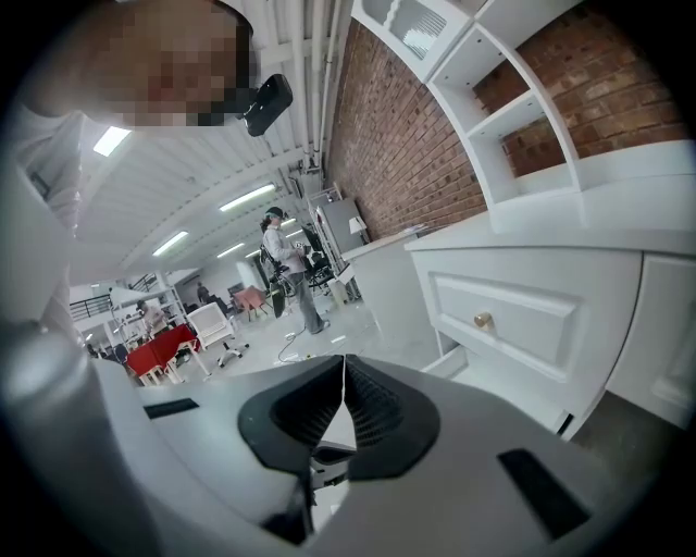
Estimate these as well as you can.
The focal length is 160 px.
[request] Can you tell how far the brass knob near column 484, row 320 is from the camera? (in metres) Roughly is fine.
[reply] 0.21 metres
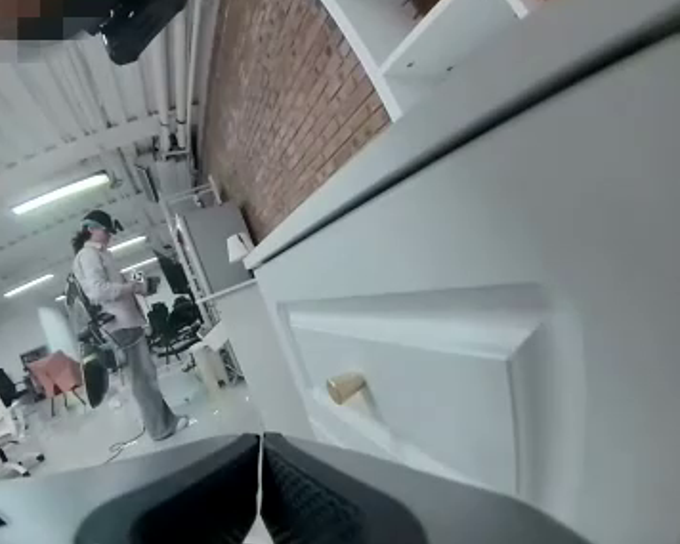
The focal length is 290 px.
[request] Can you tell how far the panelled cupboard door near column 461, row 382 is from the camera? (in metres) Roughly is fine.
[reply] 0.13 metres
